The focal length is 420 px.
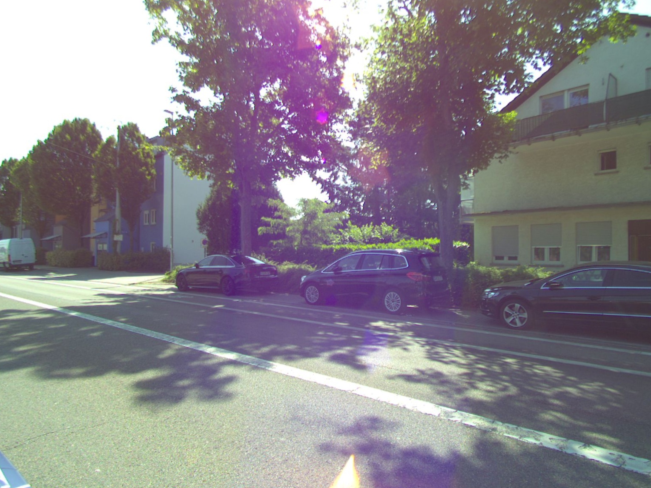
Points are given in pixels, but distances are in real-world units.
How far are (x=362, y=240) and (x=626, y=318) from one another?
59.3 ft

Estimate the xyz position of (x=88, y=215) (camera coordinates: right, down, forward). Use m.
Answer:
(-24.83, -2.89, 44.47)

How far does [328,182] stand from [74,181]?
73.1 ft

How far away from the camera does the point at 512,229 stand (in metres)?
19.3

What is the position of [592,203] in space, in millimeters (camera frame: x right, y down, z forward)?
(10541, -1550, 16794)

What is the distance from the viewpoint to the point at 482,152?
12090 mm

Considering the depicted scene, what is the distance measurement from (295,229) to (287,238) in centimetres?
532

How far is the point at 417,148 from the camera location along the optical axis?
12.2m

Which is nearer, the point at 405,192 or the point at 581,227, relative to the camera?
the point at 581,227

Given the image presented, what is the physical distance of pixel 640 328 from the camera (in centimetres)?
744

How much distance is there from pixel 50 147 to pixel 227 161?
28502 mm

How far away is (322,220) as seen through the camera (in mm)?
24178

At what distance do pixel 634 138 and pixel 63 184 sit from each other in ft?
131

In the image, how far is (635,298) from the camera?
7.40 meters

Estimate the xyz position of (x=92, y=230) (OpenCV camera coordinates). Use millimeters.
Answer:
(-24220, -1336, 44067)

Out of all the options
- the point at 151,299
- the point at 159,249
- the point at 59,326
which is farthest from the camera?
the point at 159,249

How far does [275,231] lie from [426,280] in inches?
538

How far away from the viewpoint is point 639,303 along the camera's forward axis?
24.1 ft

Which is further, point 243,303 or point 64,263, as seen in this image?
point 64,263

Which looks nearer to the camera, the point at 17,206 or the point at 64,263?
the point at 64,263

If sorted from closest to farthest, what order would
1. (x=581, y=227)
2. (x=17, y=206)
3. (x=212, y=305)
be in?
(x=212, y=305), (x=581, y=227), (x=17, y=206)

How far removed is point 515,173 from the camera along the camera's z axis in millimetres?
19089

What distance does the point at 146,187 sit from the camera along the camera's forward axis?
31678 mm
